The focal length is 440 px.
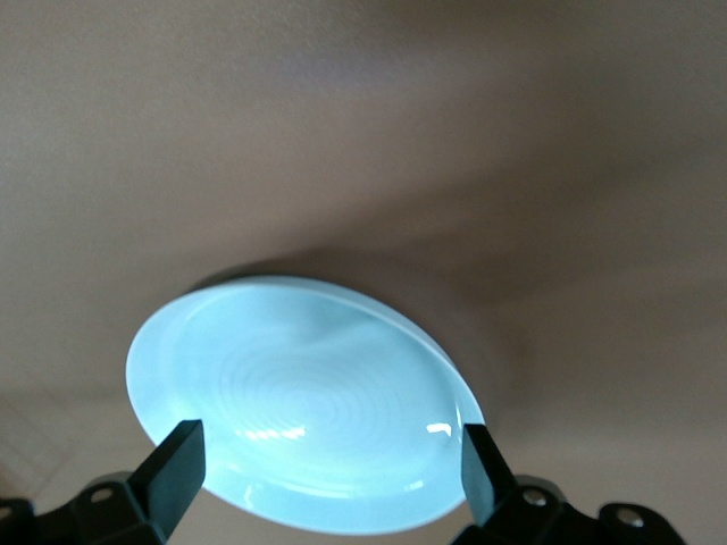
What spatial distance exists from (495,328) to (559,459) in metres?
0.095

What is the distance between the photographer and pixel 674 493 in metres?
0.229

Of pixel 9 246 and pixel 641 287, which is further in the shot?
pixel 9 246

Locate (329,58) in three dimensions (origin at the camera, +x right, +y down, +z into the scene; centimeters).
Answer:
(-1.2, -7.1, 14.3)

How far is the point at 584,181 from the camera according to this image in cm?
15.0

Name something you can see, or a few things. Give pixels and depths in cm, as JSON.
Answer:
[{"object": "plate", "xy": [301, 399], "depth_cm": 23.6}]

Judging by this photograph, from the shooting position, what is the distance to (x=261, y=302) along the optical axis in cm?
20.2

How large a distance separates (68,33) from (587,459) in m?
0.294

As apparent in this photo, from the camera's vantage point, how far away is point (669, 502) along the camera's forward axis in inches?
9.20

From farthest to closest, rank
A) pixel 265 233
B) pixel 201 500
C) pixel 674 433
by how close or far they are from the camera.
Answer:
pixel 201 500 → pixel 674 433 → pixel 265 233

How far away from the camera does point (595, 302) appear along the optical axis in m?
0.175

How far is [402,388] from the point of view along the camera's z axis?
0.714ft

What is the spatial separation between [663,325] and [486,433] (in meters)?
0.096

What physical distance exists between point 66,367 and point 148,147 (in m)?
0.168

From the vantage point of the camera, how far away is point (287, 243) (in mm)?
186

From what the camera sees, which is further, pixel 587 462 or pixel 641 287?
pixel 587 462

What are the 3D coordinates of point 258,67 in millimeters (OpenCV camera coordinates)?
(-37, -70, 148)

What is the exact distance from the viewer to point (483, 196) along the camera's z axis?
160mm
